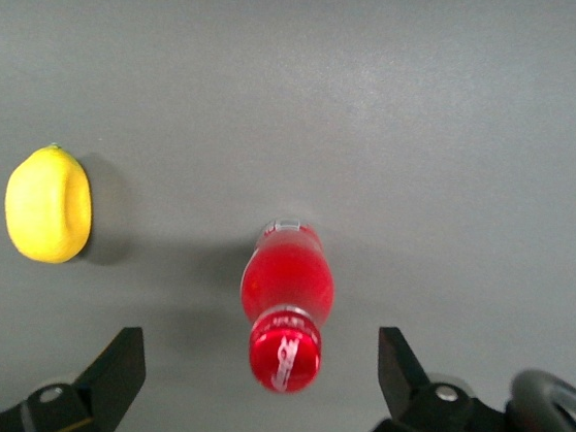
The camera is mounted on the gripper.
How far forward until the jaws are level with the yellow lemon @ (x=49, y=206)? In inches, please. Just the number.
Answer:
4.7
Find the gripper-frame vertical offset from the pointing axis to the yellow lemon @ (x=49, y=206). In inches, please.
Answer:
1.3 up
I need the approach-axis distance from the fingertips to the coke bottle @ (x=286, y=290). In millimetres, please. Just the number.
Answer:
17
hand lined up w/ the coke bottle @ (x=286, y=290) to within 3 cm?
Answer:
Yes.
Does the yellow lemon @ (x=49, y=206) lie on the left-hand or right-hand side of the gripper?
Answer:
left
